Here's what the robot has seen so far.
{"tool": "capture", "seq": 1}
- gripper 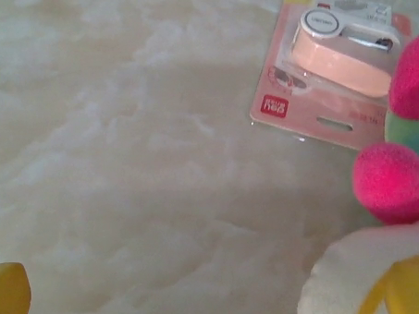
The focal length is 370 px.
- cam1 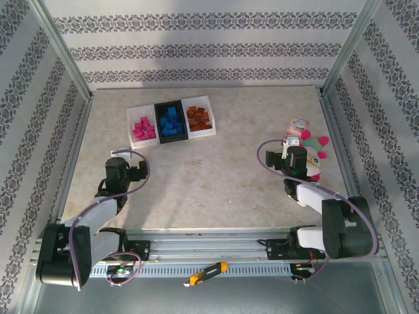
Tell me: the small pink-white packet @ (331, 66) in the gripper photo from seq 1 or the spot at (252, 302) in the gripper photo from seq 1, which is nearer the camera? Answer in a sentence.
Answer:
The spot at (252, 302) in the gripper photo from seq 1 is closer.
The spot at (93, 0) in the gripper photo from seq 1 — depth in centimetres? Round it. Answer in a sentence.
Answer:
It's roughly 26 centimeters from the lens.
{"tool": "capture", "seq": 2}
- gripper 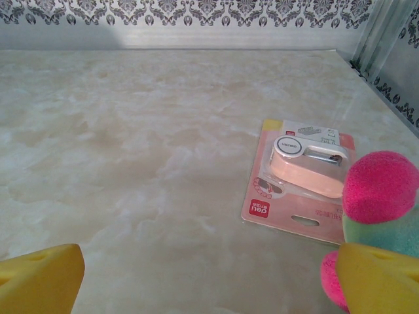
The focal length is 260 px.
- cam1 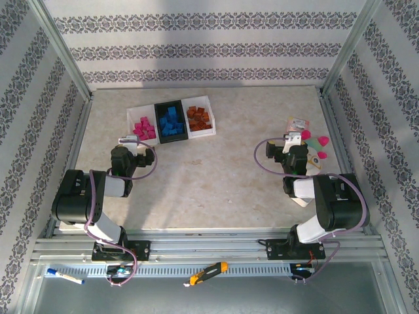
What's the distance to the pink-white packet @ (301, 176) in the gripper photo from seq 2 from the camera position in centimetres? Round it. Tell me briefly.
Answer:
21 centimeters, roughly.
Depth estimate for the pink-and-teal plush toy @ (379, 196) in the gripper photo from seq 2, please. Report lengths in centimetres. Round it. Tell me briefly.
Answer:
About 14 centimeters from the camera.
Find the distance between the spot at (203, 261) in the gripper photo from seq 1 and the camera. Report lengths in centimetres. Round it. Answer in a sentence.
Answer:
It's 17 centimeters away.
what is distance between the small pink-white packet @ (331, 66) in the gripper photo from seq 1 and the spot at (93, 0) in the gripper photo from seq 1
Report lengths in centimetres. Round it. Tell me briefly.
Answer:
Somewhere around 17 centimeters.
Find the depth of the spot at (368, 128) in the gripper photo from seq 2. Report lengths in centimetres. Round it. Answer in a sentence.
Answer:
I'd estimate 29 centimeters.
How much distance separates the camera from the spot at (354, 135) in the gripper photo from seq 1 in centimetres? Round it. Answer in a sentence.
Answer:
It's roughly 21 centimeters from the lens.
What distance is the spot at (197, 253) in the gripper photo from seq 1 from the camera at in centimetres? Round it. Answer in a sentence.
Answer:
The depth is 17 centimeters.
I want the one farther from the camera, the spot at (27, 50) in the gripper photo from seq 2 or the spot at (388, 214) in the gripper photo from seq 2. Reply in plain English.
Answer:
Looks like the spot at (27, 50) in the gripper photo from seq 2.
